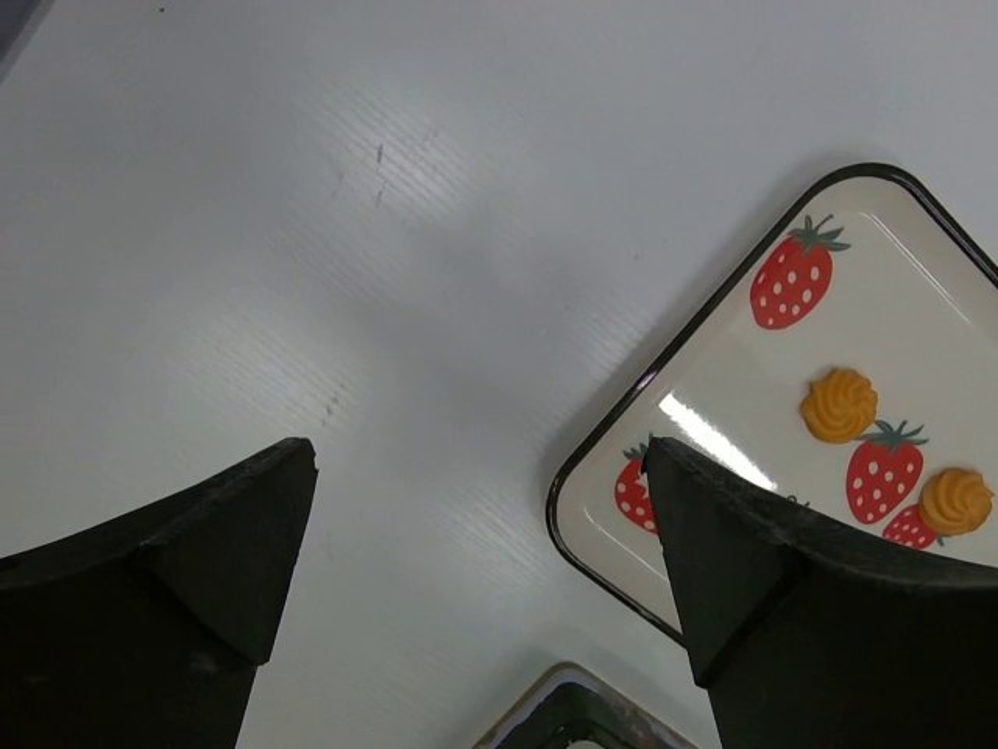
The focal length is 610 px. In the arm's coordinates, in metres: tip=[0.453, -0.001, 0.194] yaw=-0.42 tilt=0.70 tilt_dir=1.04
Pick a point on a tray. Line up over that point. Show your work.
Tray: at (867, 284)
Where the gripper would land: (461, 349)
Gap right in the image ≈ 0.217 m
Gap up in the image ≈ 0.032 m
Image right, in the arm's axes = (cos(yaw), sin(yaw)) = (cos(-0.42), sin(-0.42)) = (0.913, -0.408)
Image up, in the arm's axes = (-sin(yaw), cos(yaw)) = (0.408, 0.913)
Move = gap right × image right + gap up × image up = 0.217 × (0.913, -0.408) + 0.032 × (0.408, 0.913) = (0.211, -0.059) m
New position = tip + move = (0.453, -0.001) + (0.211, -0.059) = (0.664, -0.060) m
Length of the move = √(0.211² + (-0.059)²) = 0.219 m
Lined up before the move (within 0.02 m)? 0.219 ≥ 0.02, so no
